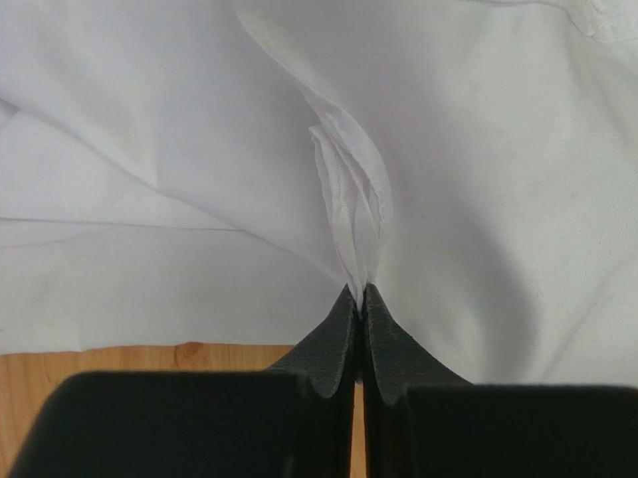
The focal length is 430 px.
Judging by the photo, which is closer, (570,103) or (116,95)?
(570,103)

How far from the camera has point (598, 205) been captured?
6.90 inches

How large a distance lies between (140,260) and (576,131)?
23.1cm

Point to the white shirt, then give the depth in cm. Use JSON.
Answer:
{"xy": [531, 198], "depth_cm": 17.9}

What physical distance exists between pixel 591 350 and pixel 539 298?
0.136 ft

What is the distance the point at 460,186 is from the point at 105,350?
9.05 inches

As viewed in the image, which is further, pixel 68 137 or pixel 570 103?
pixel 68 137

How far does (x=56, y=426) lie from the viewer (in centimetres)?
3.3

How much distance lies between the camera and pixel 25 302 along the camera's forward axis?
0.905ft

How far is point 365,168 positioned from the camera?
0.17 m

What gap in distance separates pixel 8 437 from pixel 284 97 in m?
0.29

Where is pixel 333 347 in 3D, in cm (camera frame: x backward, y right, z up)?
(-9.1, 0.3, -2.3)

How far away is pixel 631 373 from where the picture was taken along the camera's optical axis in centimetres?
19.1

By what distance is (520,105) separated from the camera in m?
0.17

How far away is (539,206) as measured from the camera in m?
0.18

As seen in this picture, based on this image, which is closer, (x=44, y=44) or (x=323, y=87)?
(x=323, y=87)

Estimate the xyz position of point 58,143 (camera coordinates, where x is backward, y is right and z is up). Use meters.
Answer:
(-0.228, -0.129, 0.048)

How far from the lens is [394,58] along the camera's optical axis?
0.18 metres
